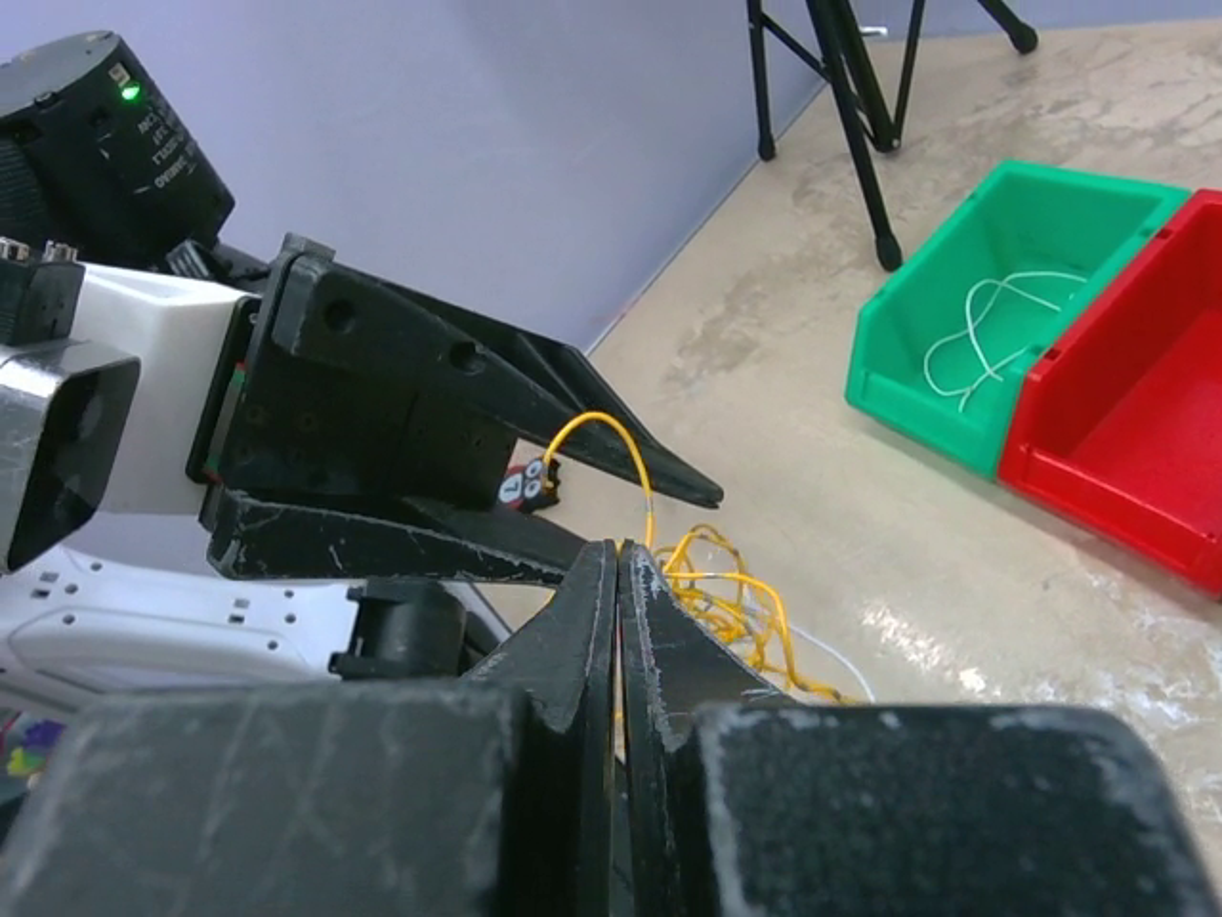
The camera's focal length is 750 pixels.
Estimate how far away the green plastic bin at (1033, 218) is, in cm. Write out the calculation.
Actual span ≈ 18.5 cm
Edge pixels: (901, 431), (1080, 172)
Span in pixels = √((1080 − 901)² + (431 − 172)²) = 315 px
Depth = focal length × actual span / span in pixels = 750 × 18.5 / 315 = 44.0 cm
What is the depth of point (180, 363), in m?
0.172
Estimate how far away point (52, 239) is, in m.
0.201
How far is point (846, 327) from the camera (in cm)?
59.2
